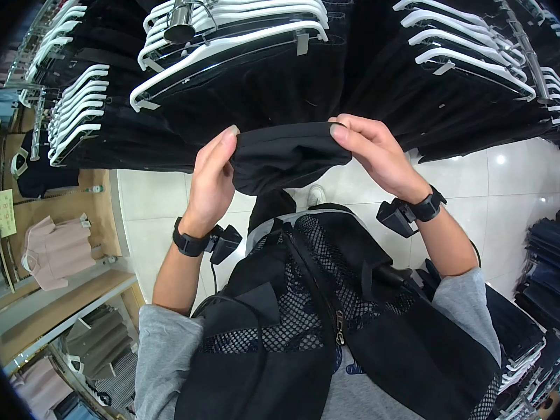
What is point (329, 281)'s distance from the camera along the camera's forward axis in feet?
0.897

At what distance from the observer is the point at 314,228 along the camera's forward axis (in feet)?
1.181

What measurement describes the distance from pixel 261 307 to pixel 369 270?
0.500 ft

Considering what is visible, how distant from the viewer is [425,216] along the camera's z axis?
0.818ft

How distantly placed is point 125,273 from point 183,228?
208.2 centimetres

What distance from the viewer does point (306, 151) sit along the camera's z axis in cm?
24.8

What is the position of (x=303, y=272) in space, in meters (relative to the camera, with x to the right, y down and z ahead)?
(0.034, 0.090, 0.299)

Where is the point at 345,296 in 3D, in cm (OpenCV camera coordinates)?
(7.9, 10.6, 23.9)

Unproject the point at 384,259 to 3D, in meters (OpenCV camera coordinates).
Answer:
(0.171, 0.082, 0.319)

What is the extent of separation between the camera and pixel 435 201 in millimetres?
232

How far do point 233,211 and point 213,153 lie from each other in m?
1.200

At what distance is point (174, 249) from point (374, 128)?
30.9 centimetres

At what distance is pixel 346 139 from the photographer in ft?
0.664

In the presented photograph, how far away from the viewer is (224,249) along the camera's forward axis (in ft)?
0.993

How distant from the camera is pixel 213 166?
0.696ft

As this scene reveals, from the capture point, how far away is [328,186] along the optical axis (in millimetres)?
1303

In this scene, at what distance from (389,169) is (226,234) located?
0.760 ft
